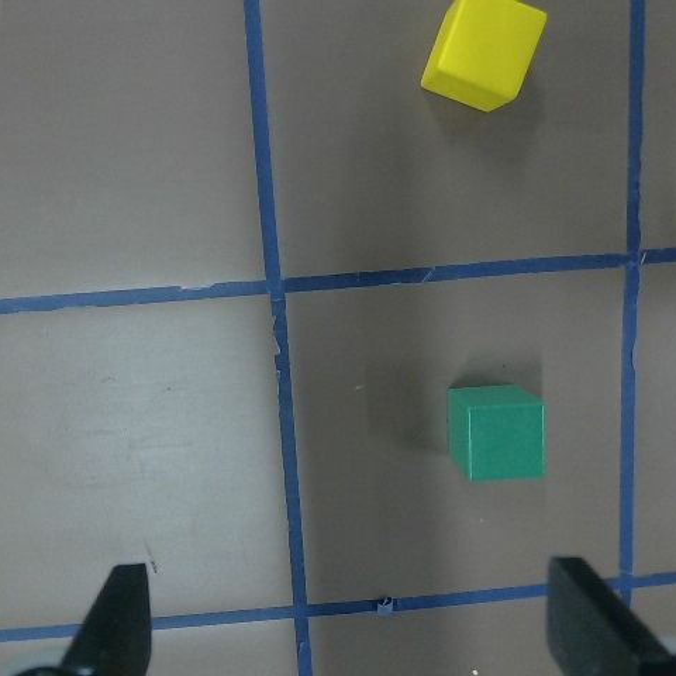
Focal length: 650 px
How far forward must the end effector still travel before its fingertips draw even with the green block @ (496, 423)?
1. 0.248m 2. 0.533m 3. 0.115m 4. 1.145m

1. 0.248m

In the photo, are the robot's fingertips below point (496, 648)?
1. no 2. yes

1. no

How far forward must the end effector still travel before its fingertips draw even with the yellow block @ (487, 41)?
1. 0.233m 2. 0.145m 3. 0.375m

1. 0.233m

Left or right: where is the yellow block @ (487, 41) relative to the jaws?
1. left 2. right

2. right

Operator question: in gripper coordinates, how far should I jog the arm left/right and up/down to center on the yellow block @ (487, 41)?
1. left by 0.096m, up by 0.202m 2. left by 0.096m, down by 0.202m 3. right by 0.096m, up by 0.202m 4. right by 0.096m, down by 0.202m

3. right by 0.096m, up by 0.202m

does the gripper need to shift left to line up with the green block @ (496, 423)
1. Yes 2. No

2. No

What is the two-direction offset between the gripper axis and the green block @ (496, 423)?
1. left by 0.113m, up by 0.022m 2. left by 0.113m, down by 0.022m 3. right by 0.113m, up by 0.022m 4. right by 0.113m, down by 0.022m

4. right by 0.113m, down by 0.022m

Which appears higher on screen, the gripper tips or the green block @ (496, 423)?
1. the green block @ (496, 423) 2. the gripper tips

1. the green block @ (496, 423)

